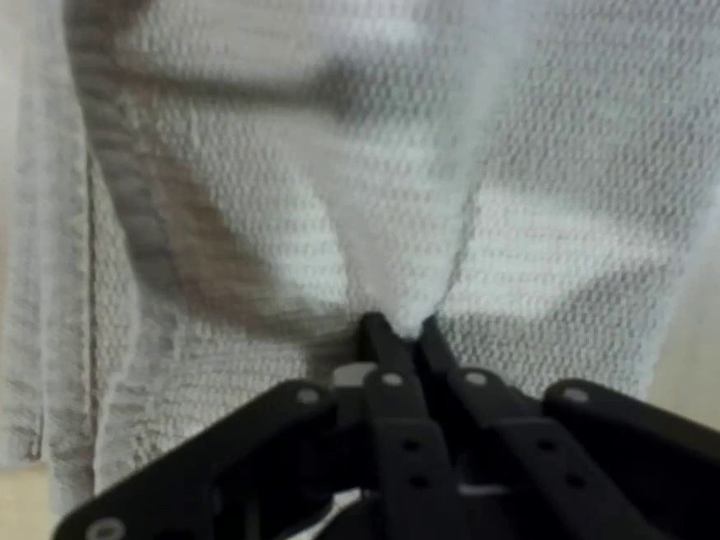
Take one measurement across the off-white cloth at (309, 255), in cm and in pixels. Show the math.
Actual size ≈ 18.0 cm
Edges: (11, 255), (686, 255)
Size in pixels = 686 - 11 = 675 px
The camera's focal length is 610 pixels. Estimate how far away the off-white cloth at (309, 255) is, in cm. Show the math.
Depth = focal length · actual size / size in pixels = 610 · 18.0 / 675 = 16.3 cm
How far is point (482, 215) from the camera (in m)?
0.158
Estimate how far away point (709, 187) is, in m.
0.162
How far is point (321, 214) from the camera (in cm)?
15.3
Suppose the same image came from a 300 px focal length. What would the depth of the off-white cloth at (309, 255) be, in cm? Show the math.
Depth = focal length · actual size / size in pixels = 300 · 18.0 / 675 = 8.0 cm
